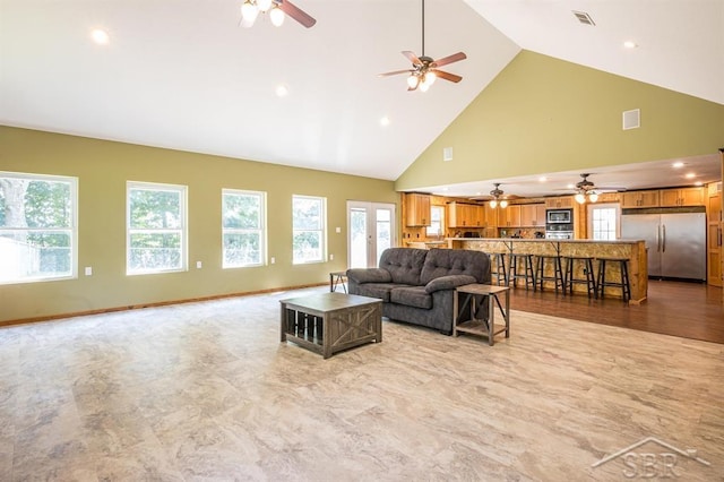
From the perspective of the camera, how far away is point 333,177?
8883 mm

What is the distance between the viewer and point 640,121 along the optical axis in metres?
5.88

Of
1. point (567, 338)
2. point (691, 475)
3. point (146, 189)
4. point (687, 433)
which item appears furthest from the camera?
point (146, 189)

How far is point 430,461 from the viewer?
6.66ft

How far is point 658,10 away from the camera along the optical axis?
2838 mm

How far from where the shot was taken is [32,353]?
3869 millimetres

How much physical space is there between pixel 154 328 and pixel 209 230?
8.15ft

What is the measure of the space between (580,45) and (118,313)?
7.29 metres

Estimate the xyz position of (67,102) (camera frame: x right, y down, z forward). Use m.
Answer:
(-3.79, -1.78, 4.91)

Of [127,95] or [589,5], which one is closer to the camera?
[589,5]

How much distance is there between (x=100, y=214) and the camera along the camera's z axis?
227 inches

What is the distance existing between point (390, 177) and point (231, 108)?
4.93 m

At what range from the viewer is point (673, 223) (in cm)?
873

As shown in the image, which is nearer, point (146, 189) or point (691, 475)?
point (691, 475)

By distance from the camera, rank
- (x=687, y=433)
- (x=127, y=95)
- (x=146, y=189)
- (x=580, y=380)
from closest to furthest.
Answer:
(x=687, y=433) < (x=580, y=380) < (x=127, y=95) < (x=146, y=189)

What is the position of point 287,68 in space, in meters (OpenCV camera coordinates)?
(-1.03, -2.40, 5.31)

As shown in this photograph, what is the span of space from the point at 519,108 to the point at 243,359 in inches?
255

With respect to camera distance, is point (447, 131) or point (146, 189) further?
point (447, 131)

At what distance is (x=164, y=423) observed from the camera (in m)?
2.45

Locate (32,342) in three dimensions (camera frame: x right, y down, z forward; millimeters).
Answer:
(-3687, 1132, 4270)

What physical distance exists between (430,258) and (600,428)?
9.96 feet

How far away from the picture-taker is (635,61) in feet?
14.3

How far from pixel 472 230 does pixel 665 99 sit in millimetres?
7217
